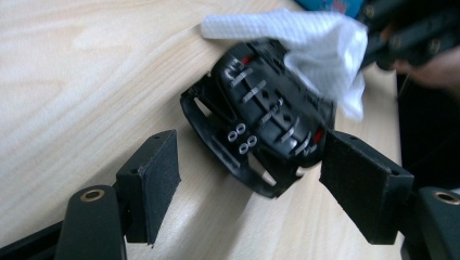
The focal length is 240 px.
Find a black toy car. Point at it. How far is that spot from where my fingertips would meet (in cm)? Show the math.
Where the fingertips would meet: pixel (250, 145), depth ~ 11.4 cm
Black toy car: pixel (255, 130), depth ~ 9.1 cm
Forward = object depth - fingertip depth = 9.1 - 11.4 = -2.3 cm
Right of the fingertips ~ 0.0 cm
Down from the fingertips ~ -0.7 cm
Straight-line distance = sqrt(forward**2 + right**2 + down**2) = sqrt((-2.3)**2 + 0.0**2 + (-0.7)**2) = 2.4 cm
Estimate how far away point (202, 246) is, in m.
0.104
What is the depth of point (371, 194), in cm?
7.0
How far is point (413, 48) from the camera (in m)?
0.154
